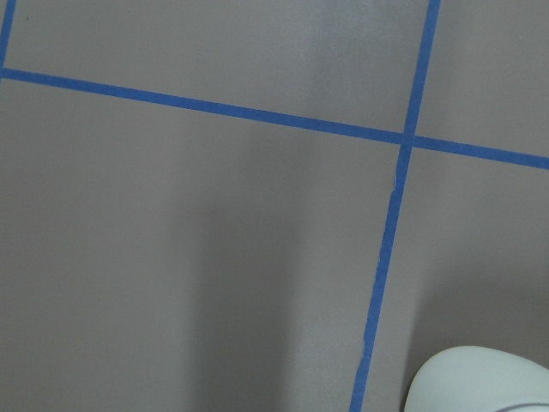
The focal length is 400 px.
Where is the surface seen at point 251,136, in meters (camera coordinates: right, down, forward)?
(-0.022, -0.062, 0.363)

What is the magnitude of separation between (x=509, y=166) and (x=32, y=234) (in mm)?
443

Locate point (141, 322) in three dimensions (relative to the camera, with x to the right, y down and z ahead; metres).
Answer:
(-0.125, 0.110, 0.371)

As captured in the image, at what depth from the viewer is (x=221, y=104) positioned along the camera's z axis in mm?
366

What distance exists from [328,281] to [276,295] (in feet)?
0.158

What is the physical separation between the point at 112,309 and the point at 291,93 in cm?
26.1

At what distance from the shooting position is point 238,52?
0.365 m

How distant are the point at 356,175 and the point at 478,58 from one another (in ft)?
0.476

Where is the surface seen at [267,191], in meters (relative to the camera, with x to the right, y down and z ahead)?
(-0.008, -0.012, 0.361)

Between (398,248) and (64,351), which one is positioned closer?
(398,248)

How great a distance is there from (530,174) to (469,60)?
11.1 cm

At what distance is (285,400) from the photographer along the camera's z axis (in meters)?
0.357

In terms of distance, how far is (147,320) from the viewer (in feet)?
1.216

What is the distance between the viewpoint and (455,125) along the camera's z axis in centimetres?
34.5

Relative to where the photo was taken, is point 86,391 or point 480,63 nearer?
point 480,63

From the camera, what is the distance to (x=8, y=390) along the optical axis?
15.11 inches

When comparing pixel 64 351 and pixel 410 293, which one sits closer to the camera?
pixel 410 293

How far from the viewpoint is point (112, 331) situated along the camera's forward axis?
37.4 centimetres

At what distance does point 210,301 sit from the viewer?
36.5 centimetres

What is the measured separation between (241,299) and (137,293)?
3.88 inches

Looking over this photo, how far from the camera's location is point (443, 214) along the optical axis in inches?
13.59
